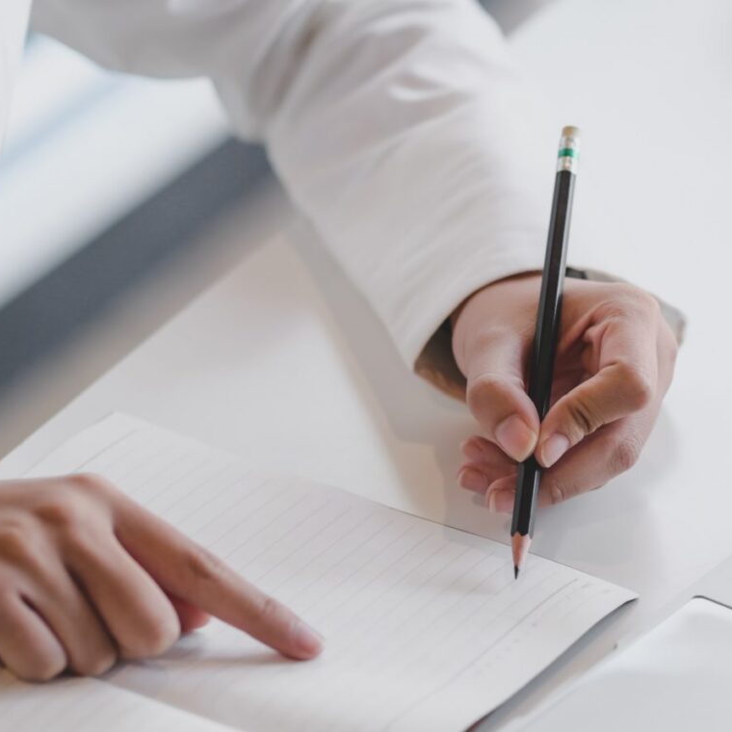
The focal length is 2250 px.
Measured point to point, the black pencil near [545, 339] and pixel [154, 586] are 0.174 m apart.
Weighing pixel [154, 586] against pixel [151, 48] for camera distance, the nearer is pixel [154, 586].
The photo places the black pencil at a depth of 0.812 m.
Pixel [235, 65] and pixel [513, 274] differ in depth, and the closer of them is pixel [513, 274].
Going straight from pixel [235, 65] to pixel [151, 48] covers 0.038 m.
